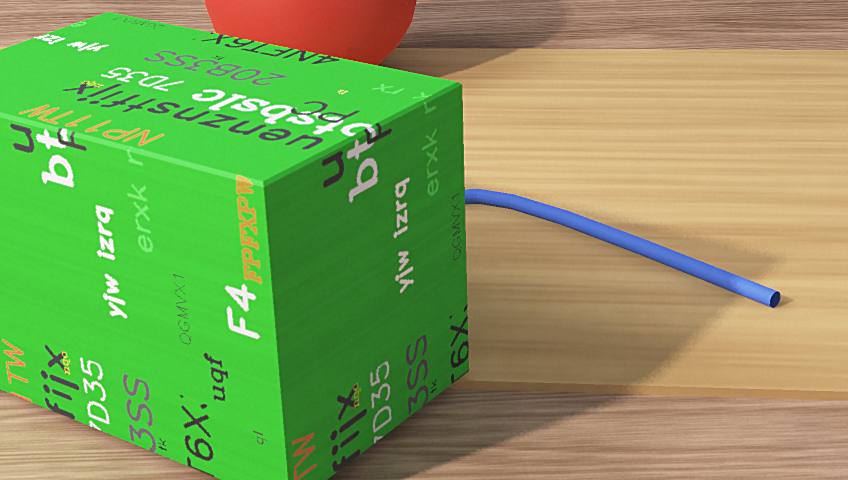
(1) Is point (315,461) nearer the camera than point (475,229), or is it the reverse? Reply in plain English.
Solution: Of point (315,461) and point (475,229), nearest the camera position is point (315,461).
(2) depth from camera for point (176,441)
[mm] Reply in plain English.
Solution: Seen from the camera, point (176,441) lies at a depth of 351 mm.
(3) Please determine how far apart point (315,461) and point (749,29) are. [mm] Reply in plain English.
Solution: Point (315,461) and point (749,29) sit about 372 mm from each other.
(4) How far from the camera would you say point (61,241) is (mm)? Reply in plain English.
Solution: Point (61,241) has a depth from the camera of 349 mm.
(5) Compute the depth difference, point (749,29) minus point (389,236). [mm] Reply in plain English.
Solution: Relative to point (389,236), point (749,29) is further back by 302 mm.
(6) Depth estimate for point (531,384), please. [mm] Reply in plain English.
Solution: Point (531,384) appears at a camera distance of 383 mm.
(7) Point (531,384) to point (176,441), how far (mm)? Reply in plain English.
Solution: The direct distance between point (531,384) and point (176,441) works out to 90 mm.
